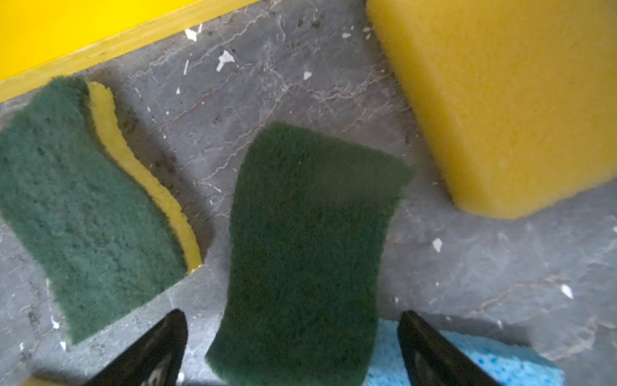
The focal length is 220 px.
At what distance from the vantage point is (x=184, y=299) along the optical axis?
118mm

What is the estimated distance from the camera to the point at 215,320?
118 millimetres

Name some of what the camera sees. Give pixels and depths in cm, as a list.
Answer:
- light blue sponge [525,368]: 9.8 cm
- wavy dark-green sponge [309,235]: 9.5 cm

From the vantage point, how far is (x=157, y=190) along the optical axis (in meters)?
0.111

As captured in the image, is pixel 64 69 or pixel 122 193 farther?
pixel 64 69

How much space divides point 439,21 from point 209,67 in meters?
0.107

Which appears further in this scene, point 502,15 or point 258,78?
point 258,78

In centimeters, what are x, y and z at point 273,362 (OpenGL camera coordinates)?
(-1.5, -6.9, -9.5)

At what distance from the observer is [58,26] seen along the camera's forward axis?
110 millimetres

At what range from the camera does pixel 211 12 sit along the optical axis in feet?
0.370

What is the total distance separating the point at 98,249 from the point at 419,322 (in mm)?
141

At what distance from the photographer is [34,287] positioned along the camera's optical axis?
12.5 cm

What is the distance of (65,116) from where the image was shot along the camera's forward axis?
0.320 ft

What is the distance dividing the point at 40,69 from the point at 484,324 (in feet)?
0.862

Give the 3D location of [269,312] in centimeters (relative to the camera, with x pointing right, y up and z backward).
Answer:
(-1.7, -4.9, -9.6)

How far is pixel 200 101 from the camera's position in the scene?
0.117 m

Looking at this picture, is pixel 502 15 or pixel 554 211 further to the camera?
pixel 554 211

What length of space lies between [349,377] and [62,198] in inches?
5.98
